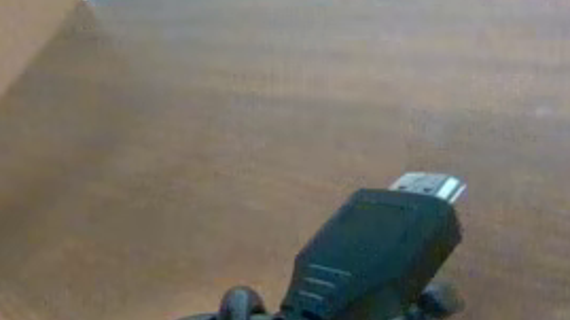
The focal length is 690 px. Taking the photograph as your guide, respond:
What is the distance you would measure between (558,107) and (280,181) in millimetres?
173

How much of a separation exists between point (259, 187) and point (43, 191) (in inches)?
10.14

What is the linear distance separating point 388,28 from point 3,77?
1.698ft

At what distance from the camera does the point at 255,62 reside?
0.614m

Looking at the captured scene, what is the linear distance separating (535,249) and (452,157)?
0.082 meters

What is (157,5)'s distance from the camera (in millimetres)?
790

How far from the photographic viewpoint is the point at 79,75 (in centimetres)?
77.6

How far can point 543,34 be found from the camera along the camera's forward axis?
475mm

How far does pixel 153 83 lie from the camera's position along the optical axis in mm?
675

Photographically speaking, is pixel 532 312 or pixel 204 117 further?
pixel 204 117

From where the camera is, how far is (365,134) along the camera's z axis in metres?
0.489

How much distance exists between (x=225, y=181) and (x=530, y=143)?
8.14 inches

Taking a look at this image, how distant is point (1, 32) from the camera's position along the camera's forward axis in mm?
827

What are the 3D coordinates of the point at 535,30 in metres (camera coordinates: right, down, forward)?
(0.151, -0.080, 0.480)

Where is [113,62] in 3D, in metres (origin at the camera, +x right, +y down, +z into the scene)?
(-0.192, -0.109, 0.752)

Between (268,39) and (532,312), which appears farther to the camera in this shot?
(268,39)

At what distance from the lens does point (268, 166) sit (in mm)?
514

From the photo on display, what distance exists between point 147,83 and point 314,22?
18.1 centimetres

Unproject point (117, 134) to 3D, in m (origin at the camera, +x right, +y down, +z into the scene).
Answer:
(-0.161, -0.025, 0.648)

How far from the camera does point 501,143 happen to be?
1.415 feet
